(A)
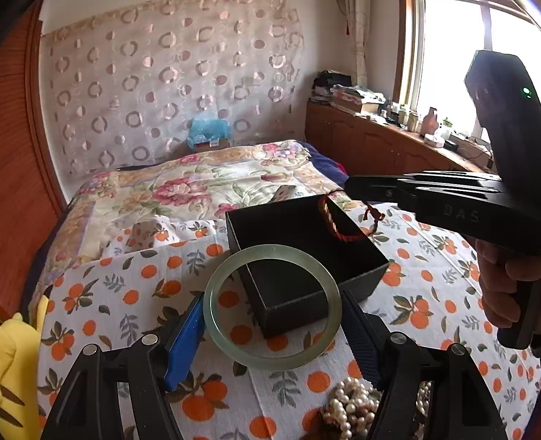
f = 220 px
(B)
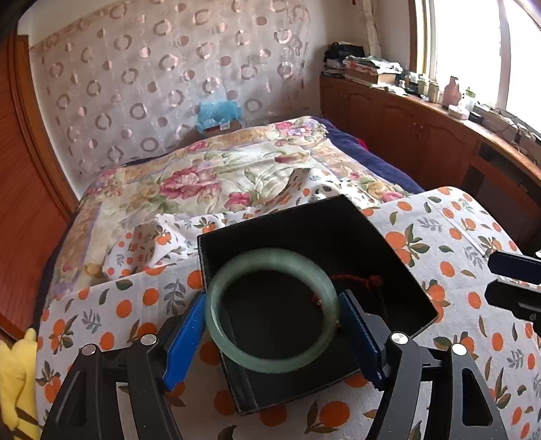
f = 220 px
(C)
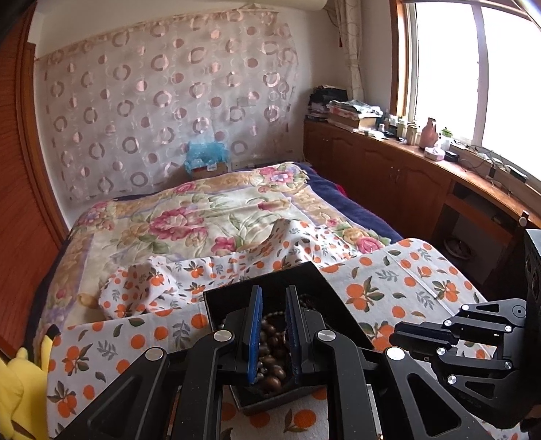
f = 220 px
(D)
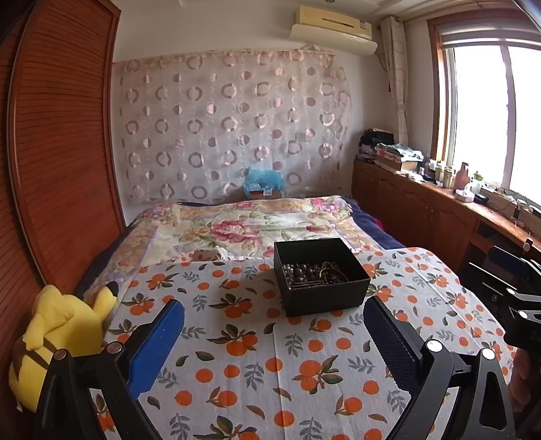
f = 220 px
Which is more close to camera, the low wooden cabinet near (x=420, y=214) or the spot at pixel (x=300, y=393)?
The spot at pixel (x=300, y=393).
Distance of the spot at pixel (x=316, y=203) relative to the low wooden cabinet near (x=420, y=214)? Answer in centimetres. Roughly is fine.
Approx. 80 cm.
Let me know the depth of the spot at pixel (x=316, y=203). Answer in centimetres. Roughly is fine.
Approx. 153 cm.
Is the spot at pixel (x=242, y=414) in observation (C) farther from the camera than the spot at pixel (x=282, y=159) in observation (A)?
No.
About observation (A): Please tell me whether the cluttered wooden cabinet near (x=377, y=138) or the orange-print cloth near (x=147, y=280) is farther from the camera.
The cluttered wooden cabinet.
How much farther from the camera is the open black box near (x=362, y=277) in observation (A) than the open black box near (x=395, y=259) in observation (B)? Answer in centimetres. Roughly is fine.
4 cm.
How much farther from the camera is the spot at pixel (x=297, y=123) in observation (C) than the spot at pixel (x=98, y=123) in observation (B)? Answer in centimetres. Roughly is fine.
74 cm.
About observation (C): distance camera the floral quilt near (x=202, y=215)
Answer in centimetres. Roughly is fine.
Approx. 100 cm.
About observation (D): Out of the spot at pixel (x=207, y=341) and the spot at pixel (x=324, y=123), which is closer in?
The spot at pixel (x=207, y=341).
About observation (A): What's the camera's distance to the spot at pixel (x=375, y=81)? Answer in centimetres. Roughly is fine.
Approx. 161 cm.
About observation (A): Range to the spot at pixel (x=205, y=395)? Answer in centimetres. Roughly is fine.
Approx. 14 cm.
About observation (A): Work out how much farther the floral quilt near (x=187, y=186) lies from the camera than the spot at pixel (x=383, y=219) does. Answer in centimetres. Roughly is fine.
Approx. 66 cm.
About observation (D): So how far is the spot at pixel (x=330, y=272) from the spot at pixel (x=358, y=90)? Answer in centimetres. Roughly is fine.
Approx. 230 cm.
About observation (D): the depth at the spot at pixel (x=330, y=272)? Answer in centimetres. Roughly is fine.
Approx. 38 cm.
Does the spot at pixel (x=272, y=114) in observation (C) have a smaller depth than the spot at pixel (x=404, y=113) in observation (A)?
No.
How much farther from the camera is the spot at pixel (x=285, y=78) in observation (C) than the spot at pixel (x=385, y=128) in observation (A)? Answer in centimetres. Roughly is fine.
45 cm.
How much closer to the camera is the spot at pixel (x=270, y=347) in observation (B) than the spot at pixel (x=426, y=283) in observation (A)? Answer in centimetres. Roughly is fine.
9 cm.
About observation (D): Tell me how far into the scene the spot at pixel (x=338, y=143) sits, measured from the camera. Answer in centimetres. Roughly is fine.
Approx. 213 cm.
